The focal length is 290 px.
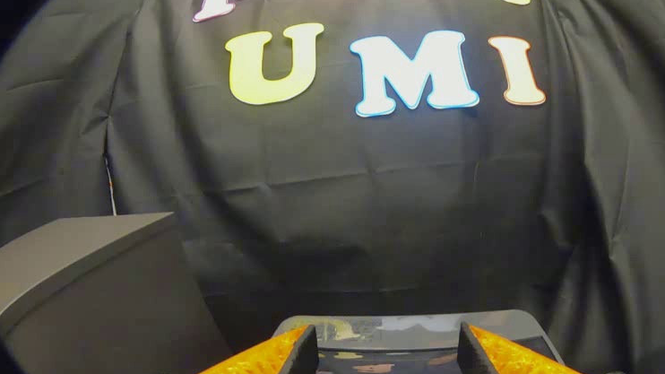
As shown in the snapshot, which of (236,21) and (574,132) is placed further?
(236,21)

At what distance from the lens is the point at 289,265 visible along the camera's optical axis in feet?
2.99

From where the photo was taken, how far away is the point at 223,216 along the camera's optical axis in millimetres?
937

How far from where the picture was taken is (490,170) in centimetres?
79.0

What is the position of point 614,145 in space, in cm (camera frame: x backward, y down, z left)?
(-55.2, -17.5, -79.7)

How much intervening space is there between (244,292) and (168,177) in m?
0.53

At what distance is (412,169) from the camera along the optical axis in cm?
82.5

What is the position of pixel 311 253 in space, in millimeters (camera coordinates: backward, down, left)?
(-895, 234, 70)

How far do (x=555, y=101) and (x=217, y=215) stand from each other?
1.22m

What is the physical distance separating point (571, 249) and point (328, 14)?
1.27 meters

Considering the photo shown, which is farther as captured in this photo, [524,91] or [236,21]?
[236,21]

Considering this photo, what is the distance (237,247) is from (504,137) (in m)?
0.95

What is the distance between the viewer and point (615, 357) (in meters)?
0.43

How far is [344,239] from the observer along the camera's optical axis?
0.87m

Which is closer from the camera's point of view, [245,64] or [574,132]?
[574,132]

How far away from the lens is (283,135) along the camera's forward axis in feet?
2.93

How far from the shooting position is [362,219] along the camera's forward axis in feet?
2.82

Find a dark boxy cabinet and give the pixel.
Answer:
(100, 301)
